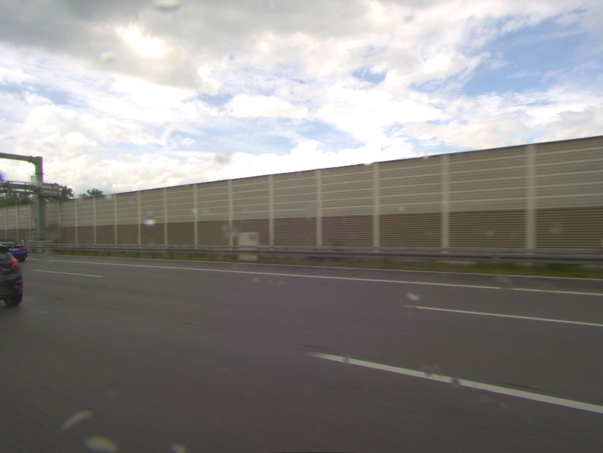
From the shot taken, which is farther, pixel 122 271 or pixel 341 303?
pixel 122 271

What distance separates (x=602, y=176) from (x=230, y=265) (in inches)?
711

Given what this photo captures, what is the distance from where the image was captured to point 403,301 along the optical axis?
8.61 meters

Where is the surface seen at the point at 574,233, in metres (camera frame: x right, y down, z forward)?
(12.56, 0.33, 16.63)

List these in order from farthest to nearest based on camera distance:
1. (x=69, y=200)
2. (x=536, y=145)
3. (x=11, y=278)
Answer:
(x=69, y=200)
(x=536, y=145)
(x=11, y=278)

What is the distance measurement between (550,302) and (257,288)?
7465 mm

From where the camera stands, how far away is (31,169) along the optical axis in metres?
39.8

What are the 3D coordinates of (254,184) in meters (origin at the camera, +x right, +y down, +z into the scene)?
(-3.50, -3.03, 27.66)

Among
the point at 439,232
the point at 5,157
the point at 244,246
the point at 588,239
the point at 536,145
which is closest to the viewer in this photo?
the point at 588,239

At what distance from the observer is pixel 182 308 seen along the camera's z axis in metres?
7.95

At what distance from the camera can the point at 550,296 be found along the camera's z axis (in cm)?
903

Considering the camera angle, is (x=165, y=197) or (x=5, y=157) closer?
(x=165, y=197)

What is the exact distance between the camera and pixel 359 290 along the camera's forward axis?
1029 centimetres

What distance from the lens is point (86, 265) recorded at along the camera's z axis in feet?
67.2

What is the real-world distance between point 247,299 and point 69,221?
43120mm

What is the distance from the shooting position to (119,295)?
9872mm

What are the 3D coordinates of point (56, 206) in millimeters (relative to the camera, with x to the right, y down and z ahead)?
(-29554, -2260, 45598)

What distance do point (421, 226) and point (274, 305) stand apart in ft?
47.6

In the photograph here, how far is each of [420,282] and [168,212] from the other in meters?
26.8

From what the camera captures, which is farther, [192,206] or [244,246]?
[192,206]

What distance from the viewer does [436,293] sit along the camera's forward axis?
9.61 meters

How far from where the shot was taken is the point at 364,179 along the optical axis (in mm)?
22695

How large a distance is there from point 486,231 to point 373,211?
639 centimetres
